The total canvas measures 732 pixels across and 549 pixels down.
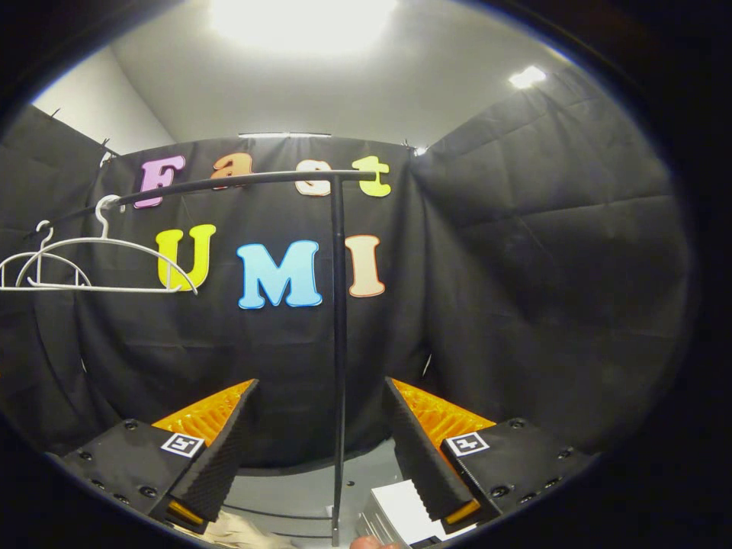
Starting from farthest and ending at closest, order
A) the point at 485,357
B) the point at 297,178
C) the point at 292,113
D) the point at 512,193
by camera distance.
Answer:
1. the point at 292,113
2. the point at 485,357
3. the point at 512,193
4. the point at 297,178

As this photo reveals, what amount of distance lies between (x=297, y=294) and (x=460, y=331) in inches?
27.65

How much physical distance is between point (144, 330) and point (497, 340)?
1.44 meters

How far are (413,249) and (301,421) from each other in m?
1.07

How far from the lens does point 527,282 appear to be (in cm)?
67.4

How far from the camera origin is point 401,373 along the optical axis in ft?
3.72

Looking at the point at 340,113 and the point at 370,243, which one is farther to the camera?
the point at 340,113

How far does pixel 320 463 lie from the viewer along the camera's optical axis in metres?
0.96

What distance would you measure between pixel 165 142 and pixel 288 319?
8.705 ft

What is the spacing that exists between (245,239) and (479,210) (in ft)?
3.14

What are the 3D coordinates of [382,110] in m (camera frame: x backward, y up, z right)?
(-1.917, 1.839, 0.255)

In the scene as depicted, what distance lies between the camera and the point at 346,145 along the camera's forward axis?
117.4cm

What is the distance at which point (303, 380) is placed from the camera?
3.134 ft

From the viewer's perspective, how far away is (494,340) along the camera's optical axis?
0.79 metres

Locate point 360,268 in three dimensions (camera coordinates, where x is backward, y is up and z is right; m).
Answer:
(-1.086, 0.029, -0.024)

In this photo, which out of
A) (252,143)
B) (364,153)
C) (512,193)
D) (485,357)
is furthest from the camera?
(364,153)

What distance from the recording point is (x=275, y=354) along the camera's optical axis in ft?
3.03

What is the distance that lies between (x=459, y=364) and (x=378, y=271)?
23.32 inches

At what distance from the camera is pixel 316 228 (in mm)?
1040

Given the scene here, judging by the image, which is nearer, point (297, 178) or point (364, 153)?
point (297, 178)

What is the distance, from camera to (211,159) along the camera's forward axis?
923 millimetres

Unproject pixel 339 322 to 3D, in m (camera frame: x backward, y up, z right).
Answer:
(-0.382, -0.088, -0.041)

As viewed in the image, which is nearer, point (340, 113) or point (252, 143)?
point (252, 143)
